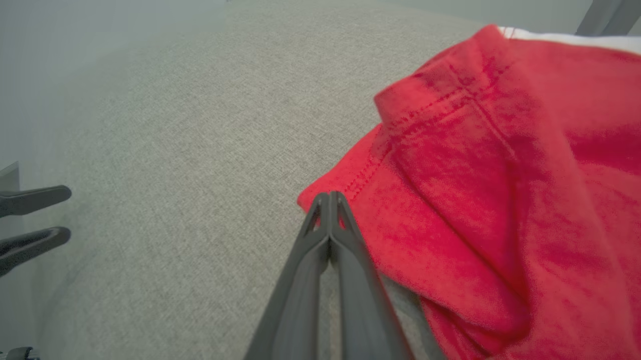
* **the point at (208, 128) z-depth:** 19.7 centimetres
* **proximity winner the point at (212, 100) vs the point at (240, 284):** the point at (240, 284)
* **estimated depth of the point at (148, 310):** 12.5 centimetres
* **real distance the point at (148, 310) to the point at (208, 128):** 13.1 centimetres
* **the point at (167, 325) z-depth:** 12.0 centimetres
